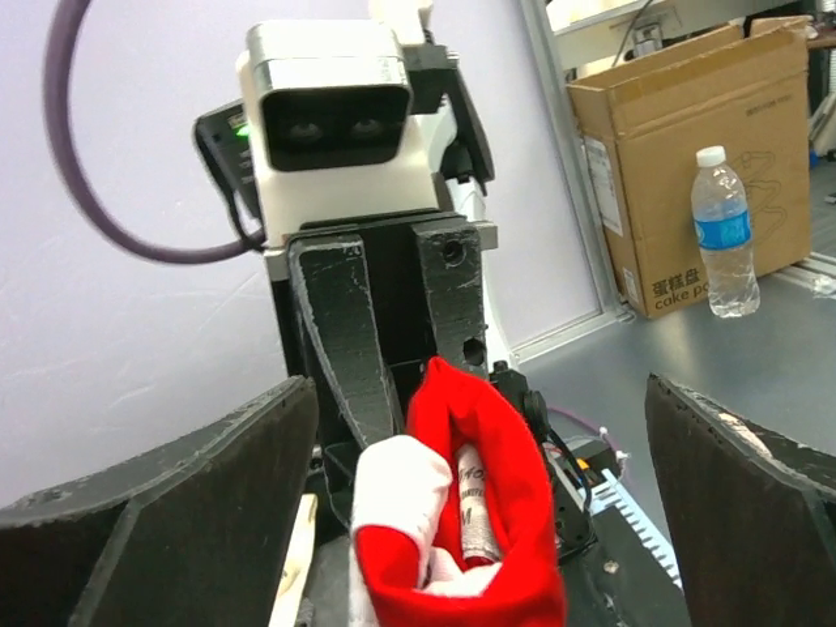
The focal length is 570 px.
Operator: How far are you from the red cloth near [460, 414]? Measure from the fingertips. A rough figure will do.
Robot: 1 centimetre.
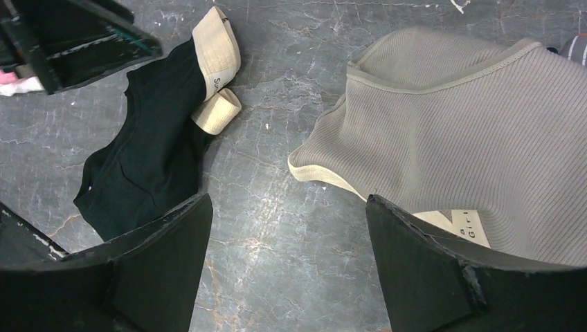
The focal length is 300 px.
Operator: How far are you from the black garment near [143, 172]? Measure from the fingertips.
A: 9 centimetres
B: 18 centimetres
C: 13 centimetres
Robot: B: 18 centimetres
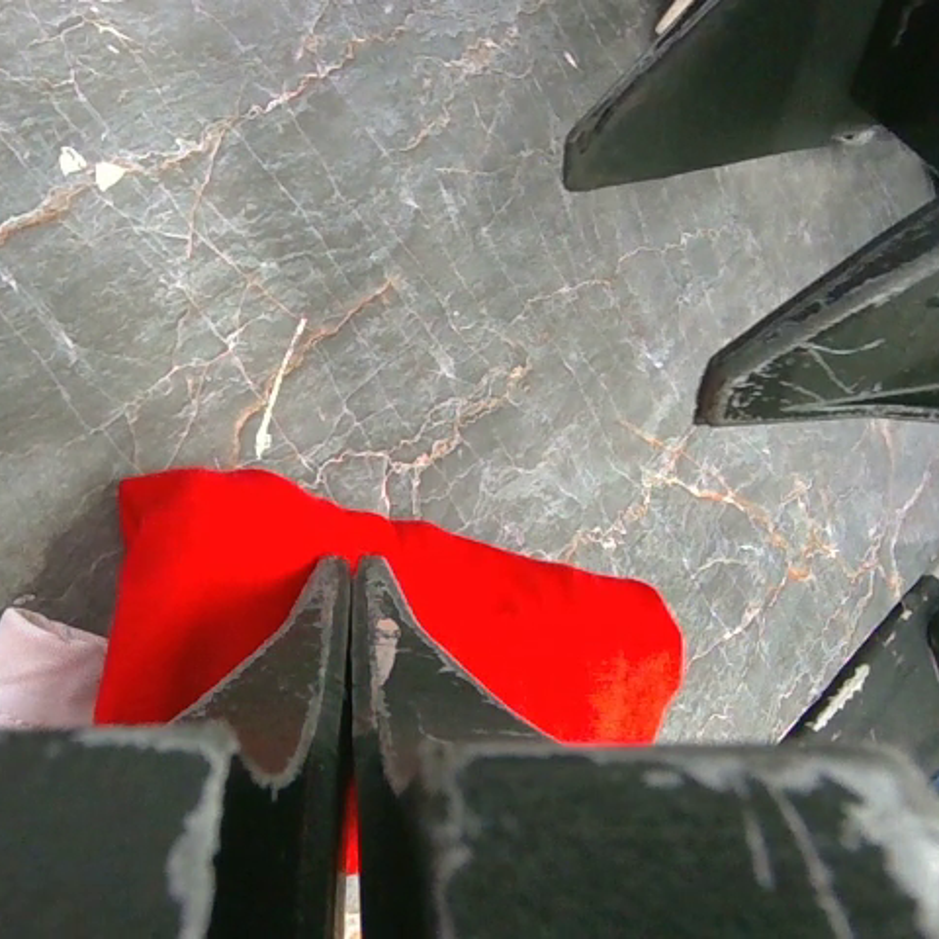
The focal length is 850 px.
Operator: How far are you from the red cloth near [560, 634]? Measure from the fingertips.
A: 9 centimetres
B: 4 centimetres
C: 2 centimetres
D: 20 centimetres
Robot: B: 4 centimetres
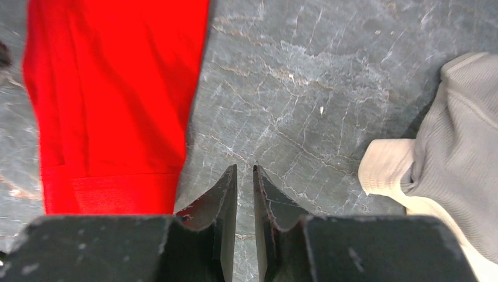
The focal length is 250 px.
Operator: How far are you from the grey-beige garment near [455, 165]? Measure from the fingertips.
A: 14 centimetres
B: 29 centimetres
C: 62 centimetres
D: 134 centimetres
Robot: A: 14 centimetres
